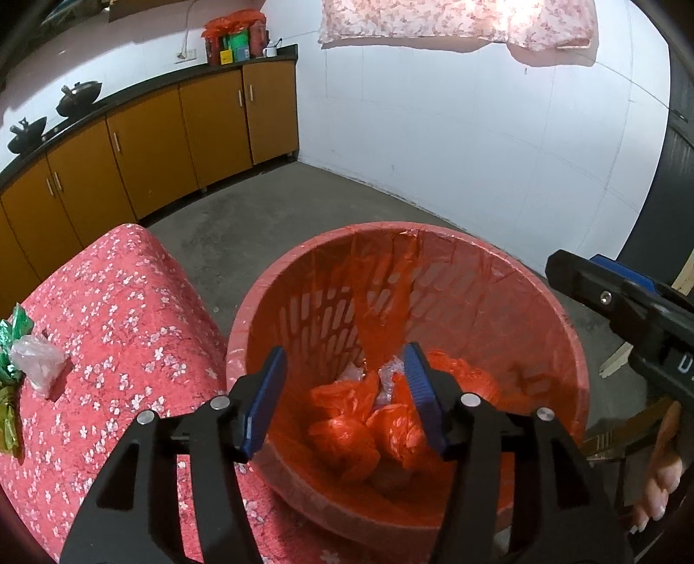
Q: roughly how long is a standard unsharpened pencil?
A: About 19 cm (7.5 in)
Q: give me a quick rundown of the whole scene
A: It's a room with a row of brown cabinets under a dark counter, white walls and a grey floor. In front is a big round reddish basket holding orange-red plastic bags, next to a surface covered in red floral cloth with a few plastic bags on it. Black gripper parts frame the view, and part of a hand shows at the right edge.
Q: What's farther from the viewpoint: the table seen at (122, 304) or the point at (181, 180)?
A: the point at (181, 180)
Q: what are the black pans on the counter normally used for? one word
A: Cooking
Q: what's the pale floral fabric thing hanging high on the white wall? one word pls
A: Curtain
Q: Compare the point at (455, 334) with the point at (277, 224): which one is closer to the camera?
A: the point at (455, 334)
